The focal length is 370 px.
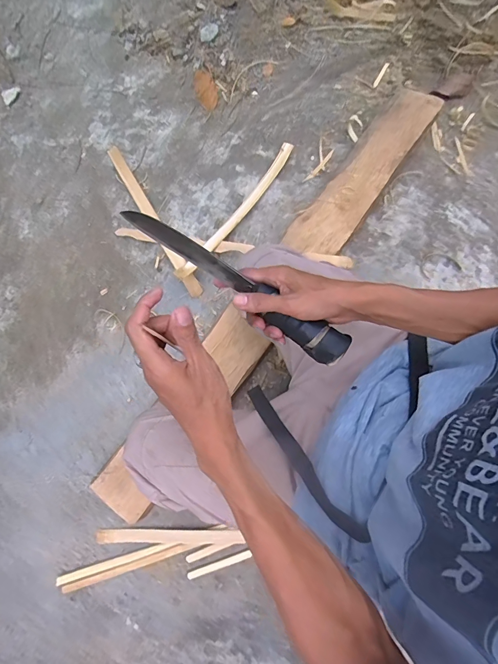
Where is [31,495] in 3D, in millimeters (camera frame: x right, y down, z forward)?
(-439, 331, 759)

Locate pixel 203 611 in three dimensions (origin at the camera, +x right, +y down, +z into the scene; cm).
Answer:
(-8.7, 53.1, 71.3)

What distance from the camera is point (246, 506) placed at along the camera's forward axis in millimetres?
332

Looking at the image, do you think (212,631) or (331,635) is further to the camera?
(212,631)

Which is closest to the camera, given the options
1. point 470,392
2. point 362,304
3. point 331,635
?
point 331,635

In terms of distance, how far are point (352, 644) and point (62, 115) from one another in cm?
114.7

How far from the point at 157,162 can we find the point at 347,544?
0.876 metres

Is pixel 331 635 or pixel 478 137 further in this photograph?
pixel 478 137

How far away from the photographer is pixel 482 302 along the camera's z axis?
38.3cm

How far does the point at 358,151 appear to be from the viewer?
2.766 ft

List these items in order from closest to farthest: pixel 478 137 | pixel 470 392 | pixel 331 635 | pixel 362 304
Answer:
pixel 331 635
pixel 470 392
pixel 362 304
pixel 478 137

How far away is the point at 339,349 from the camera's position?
0.429 m

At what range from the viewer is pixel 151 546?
728 mm

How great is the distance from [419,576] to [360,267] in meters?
0.675

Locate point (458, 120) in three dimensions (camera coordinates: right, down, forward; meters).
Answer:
(0.515, -0.519, 0.921)

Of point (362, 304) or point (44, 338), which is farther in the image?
point (44, 338)

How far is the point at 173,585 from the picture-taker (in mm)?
720

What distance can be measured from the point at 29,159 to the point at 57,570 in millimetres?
910

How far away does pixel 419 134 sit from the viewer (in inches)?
32.91

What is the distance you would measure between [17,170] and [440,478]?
3.478ft

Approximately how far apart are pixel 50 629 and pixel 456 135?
1.369 metres

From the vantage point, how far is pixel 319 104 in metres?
0.931

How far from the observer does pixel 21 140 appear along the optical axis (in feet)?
3.003
